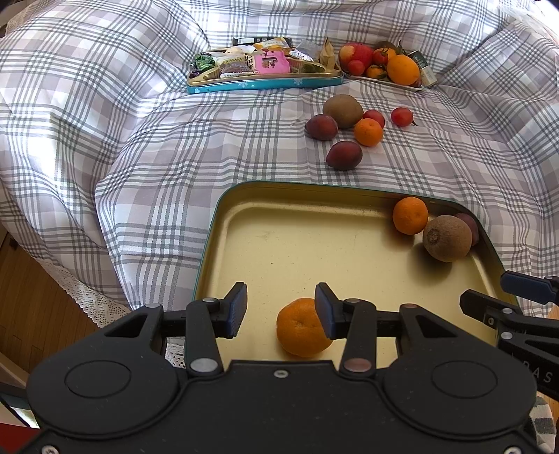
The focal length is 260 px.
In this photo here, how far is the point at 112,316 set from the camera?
36.7 cm

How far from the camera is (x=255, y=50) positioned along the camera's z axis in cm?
48.8

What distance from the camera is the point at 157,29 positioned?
372 millimetres

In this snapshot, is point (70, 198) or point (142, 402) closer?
point (142, 402)

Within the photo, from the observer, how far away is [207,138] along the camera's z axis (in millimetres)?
343

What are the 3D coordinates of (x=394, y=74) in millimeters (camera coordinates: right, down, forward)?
(228, -312, 426)

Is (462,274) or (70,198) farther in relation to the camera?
(70,198)

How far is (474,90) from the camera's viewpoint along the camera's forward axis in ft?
1.361

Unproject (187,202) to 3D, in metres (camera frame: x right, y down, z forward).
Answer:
(-0.106, -0.028, 0.278)

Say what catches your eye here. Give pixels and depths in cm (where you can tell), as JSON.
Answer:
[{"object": "kiwi", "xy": [343, 111], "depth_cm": 33.2}, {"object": "wooden floor", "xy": [31, 290]}, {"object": "gold tin tray", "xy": [280, 238], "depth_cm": 26.4}, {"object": "tangerine", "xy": [300, 327], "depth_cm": 17.1}]

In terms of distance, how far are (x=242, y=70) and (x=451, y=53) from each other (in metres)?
0.510

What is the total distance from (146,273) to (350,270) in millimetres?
209

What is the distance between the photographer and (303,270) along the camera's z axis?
0.809 feet

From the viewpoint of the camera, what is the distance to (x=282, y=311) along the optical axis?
186 mm

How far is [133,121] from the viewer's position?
0.396 meters

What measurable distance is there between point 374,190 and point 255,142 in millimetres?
168

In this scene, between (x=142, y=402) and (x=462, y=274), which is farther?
(x=462, y=274)

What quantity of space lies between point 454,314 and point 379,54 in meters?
0.495
